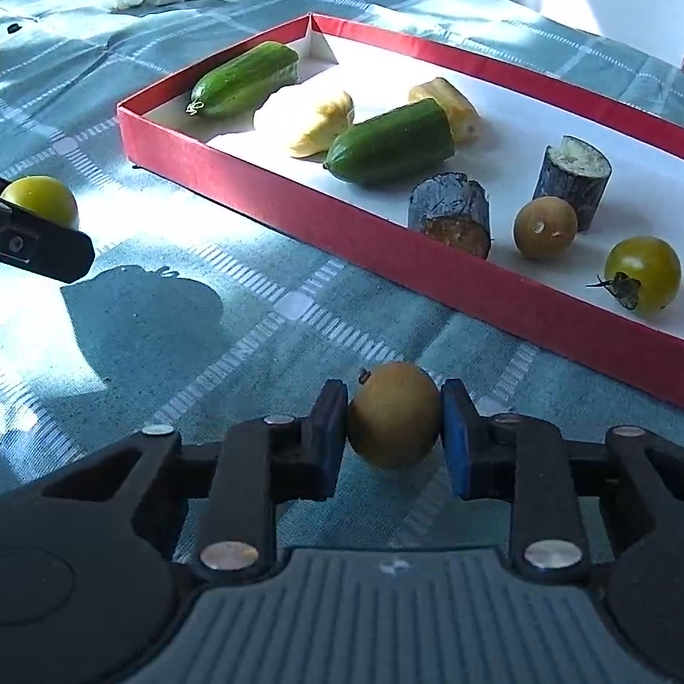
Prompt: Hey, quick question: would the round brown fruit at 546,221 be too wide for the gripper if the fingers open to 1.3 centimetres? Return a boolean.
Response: True

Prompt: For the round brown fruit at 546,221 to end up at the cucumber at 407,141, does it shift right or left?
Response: Left.

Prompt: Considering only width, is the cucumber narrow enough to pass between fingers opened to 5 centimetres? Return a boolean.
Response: True

